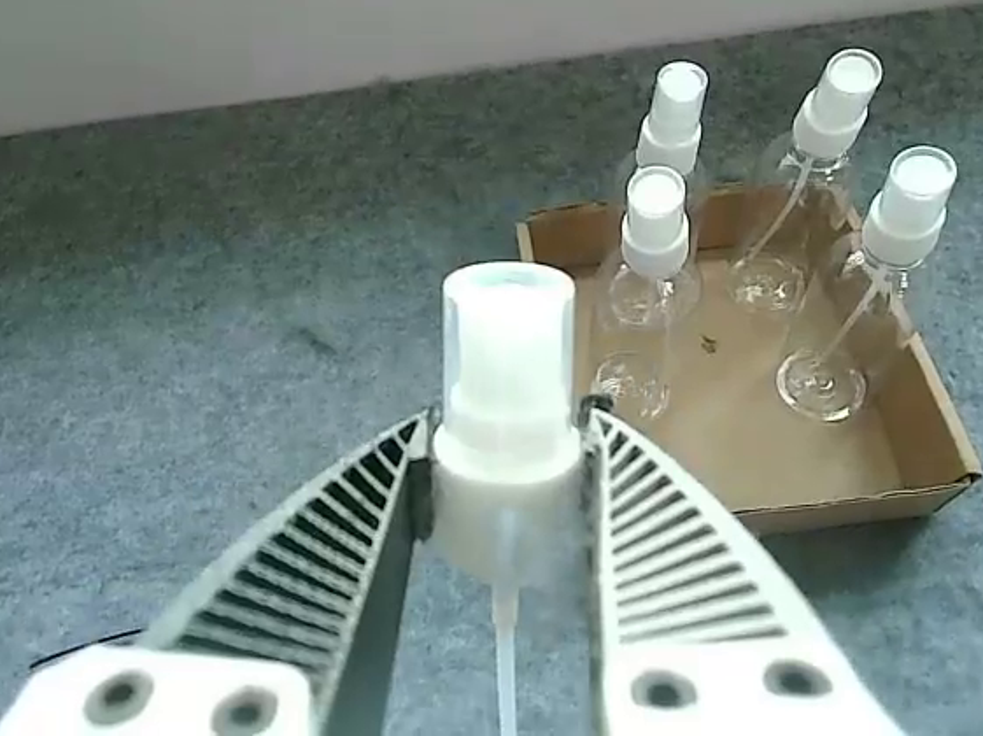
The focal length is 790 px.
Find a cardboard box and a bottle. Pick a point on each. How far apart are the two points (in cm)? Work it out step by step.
Cardboard box: pixel (785, 472), depth ≈ 33.5 cm
Bottle: pixel (801, 183), depth ≈ 31.6 cm
Difference across the image ≈ 11.9 cm
Depth difference = 33.5 - 31.6 = 1.9 cm
Distance = √(difference across the image² + depth difference²) = √(11.9² + 1.9²) = 12.1 cm
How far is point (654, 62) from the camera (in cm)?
49.0
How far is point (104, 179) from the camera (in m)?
0.47
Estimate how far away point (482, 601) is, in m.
0.32
